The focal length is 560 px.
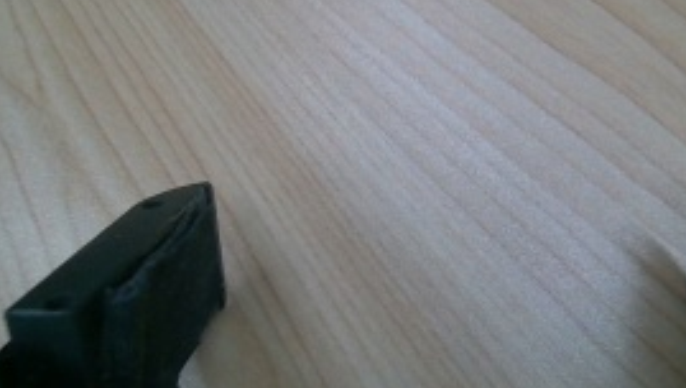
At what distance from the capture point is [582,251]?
9.8 cm

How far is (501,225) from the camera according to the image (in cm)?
10.2

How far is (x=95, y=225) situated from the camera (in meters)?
0.11

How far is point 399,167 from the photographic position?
109 millimetres

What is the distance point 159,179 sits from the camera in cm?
11.3

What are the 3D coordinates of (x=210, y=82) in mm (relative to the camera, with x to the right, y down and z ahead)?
(-28, -24, 122)

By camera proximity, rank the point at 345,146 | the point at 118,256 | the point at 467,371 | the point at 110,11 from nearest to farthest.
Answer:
the point at 118,256, the point at 467,371, the point at 345,146, the point at 110,11

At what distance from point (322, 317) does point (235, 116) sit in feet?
0.15

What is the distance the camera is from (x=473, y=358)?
0.303ft

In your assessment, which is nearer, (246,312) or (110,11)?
(246,312)

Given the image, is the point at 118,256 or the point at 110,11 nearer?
the point at 118,256

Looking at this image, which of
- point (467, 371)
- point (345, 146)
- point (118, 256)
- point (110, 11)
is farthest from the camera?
point (110, 11)

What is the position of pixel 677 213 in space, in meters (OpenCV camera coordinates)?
(0.064, 0.004, 0.099)

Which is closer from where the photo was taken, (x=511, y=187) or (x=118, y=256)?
(x=118, y=256)

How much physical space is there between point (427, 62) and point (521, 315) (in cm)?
5.7

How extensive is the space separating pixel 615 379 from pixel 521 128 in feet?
0.16

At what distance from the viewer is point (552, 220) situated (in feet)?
0.33

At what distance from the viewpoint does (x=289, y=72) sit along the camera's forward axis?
121 millimetres

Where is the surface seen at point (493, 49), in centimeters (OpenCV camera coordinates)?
(3.4, -3.2, 11.9)

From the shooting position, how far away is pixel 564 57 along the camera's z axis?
0.12m

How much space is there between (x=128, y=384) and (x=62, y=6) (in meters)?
0.10

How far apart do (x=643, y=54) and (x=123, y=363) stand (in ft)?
0.38

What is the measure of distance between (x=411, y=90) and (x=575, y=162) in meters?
0.04
